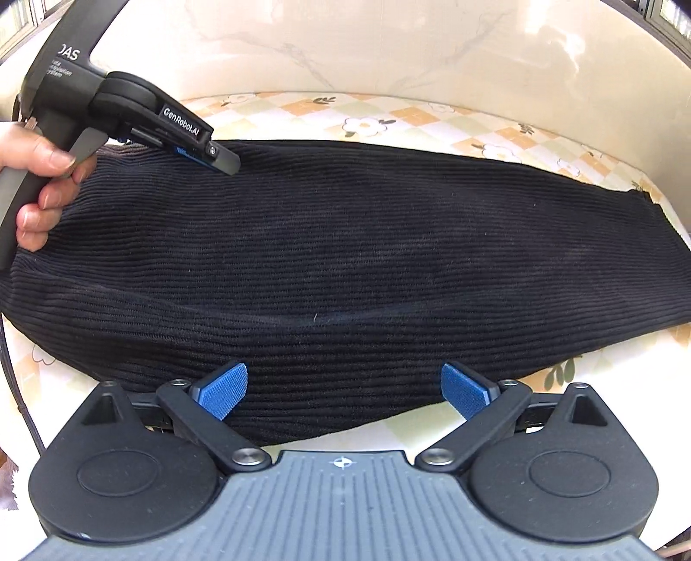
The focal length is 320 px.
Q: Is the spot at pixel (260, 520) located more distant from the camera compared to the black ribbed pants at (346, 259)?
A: No.
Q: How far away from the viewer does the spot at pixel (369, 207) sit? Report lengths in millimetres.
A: 244 millimetres.
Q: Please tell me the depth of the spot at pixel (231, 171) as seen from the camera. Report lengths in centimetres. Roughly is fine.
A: 26 centimetres.
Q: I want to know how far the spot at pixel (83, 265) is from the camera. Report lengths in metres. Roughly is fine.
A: 0.19 metres.
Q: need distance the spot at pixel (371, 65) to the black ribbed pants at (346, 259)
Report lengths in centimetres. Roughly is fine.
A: 36 centimetres.
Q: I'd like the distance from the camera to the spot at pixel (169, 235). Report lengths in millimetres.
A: 215 millimetres.
